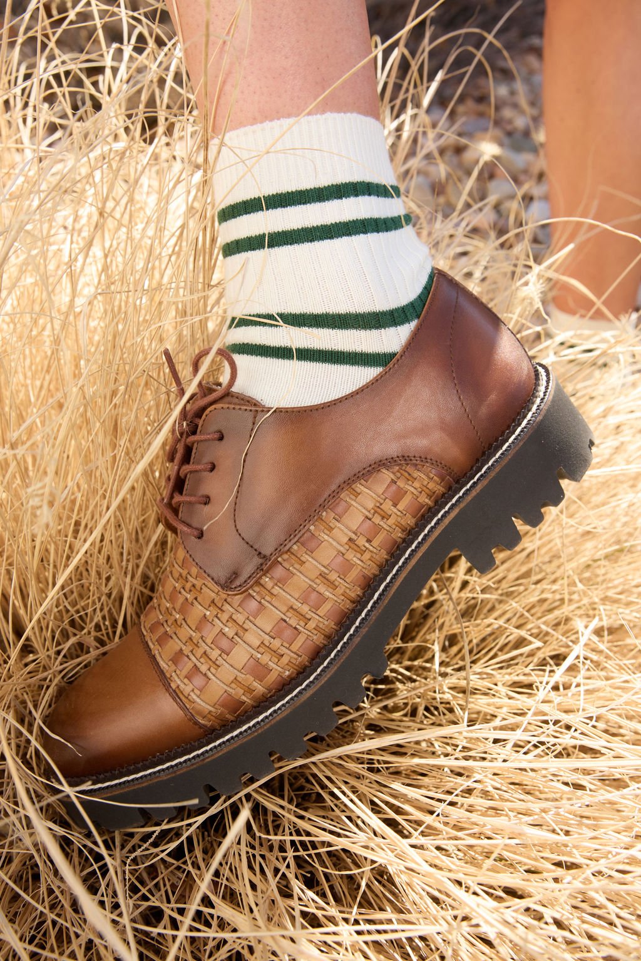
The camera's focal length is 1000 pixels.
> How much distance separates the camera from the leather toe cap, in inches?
16.9 in
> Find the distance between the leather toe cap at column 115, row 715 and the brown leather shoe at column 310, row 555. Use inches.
4.3 in
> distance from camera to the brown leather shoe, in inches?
16.4 in
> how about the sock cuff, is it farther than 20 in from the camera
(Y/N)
N
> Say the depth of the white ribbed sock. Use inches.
16.3 in
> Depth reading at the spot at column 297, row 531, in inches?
16.3 in
